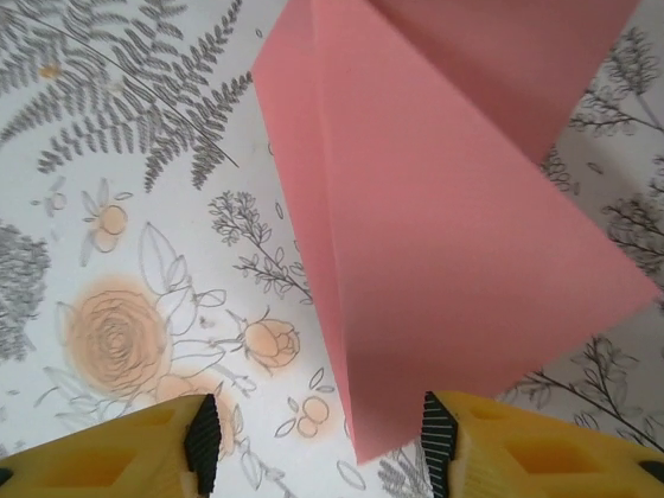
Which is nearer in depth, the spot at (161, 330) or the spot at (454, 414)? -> the spot at (454, 414)
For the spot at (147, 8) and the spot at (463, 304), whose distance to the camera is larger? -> the spot at (147, 8)
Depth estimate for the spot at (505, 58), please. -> ~14.3 centimetres
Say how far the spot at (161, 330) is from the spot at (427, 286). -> ~9.3 centimetres
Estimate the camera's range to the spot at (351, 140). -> ~14.3 centimetres
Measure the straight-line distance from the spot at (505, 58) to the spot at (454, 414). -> ~11.2 centimetres
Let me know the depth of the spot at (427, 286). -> ~13.3 centimetres
